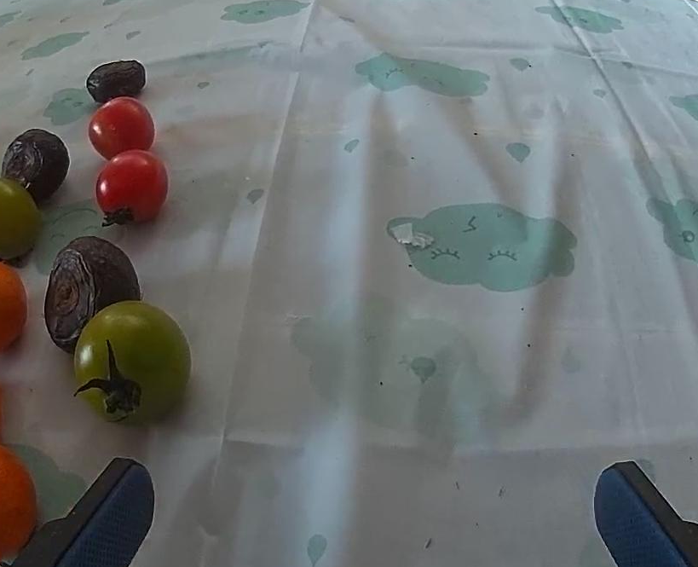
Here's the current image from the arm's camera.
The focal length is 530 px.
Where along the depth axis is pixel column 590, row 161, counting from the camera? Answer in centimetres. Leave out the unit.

22.1

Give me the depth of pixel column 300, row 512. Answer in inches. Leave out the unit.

5.4

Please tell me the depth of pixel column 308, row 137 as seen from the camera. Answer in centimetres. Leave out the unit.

23.8

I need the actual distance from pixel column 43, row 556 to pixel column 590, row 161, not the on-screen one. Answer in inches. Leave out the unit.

9.7

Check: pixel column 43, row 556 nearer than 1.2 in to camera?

Nope

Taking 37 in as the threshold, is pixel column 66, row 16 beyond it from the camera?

Nope

